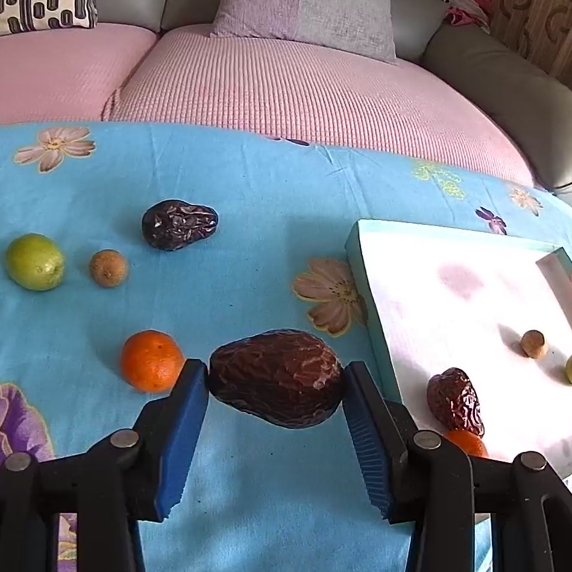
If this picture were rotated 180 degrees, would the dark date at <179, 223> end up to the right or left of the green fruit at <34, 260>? Left
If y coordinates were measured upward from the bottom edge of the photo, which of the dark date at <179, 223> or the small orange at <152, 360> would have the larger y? The dark date
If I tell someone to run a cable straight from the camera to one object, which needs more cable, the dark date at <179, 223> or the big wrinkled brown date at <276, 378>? The dark date
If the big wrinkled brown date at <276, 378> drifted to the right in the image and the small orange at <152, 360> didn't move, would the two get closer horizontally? No
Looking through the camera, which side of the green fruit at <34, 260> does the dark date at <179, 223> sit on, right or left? Right
